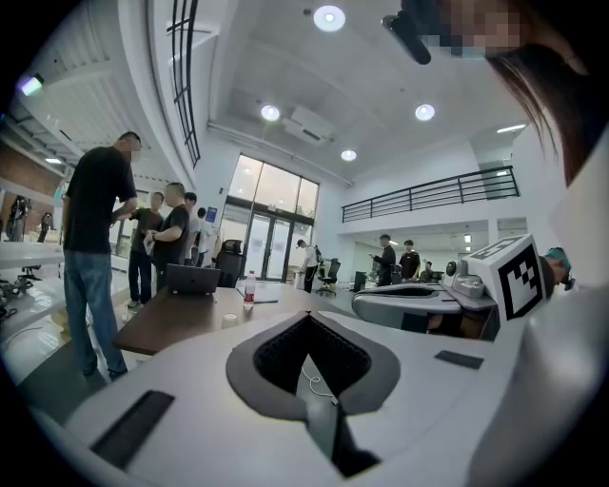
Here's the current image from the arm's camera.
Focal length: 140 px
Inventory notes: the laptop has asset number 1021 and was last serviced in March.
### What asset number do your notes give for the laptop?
The laptop's asset number is 1021.

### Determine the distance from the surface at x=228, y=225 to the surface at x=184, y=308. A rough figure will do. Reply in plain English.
I'd say 4040 mm.

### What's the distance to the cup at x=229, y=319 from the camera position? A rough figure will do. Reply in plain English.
Close to 449 mm.

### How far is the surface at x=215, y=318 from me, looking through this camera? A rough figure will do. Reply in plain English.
The surface at x=215, y=318 sits about 559 mm away.

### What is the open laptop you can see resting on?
A brown table

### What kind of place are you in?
A large, bright indoor workspace

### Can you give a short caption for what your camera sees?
People stand around a bright, high-ceilinged workspace with tables and equipment.

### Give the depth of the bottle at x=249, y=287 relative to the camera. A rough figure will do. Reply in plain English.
791 mm, roughly.

